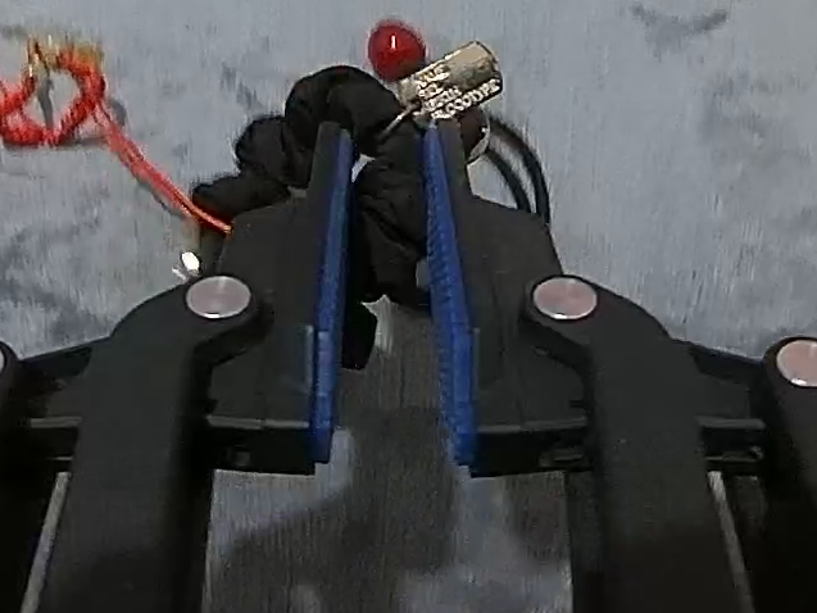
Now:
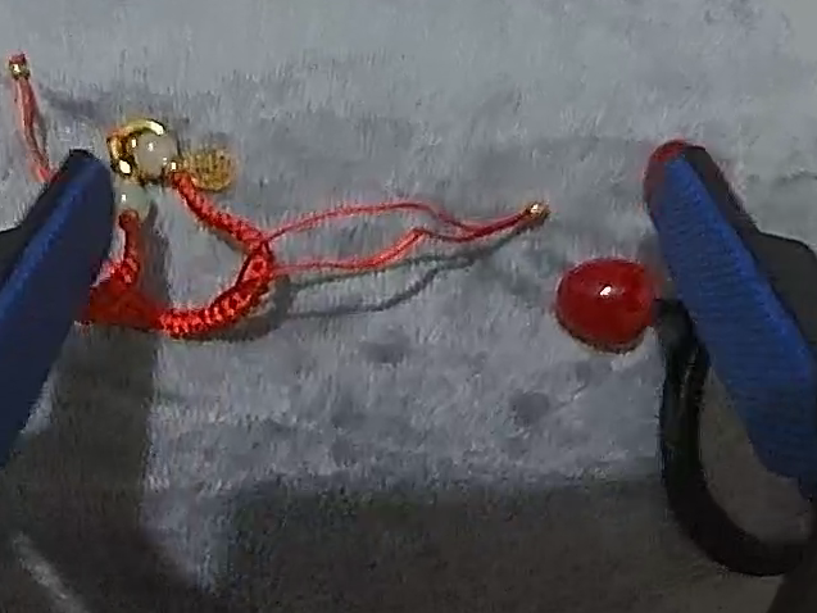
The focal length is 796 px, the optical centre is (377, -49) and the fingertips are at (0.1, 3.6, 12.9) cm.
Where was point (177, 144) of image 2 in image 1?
[68, 43]
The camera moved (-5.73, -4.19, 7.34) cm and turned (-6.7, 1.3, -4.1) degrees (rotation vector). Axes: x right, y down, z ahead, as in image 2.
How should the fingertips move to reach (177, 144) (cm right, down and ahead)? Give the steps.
Match in image 1: (68, 43)
Lens distortion: large, but it has little effect on this depth
With the camera's turn undone = (68, 43) rotated by (6.7, -1.3, 4.1) degrees = (46, -73)
Shift in y = -73 - 144 = -217 px
Pixels from centre = -73 - (-49) = -24 px
Depth = (focal length × move down - pixels from centre × move ahead) / shift = (796 × (-4.19) - (-24) × 7.34) / (-217) = (-3335.24 - (-176.16)) / (-217) = -3159.08 / (-217) = 14.6 cm
Right of the camera ≈ -3.8 cm
Down from the camera ≈ 3.7 cm
Offset = (right, down, depth) - fingertips = (-3.8, 3.7, 14.6) - (0.1, 3.6, 12.9) = (-3.9, 0.1, 1.7) cm
Between the fingers? no
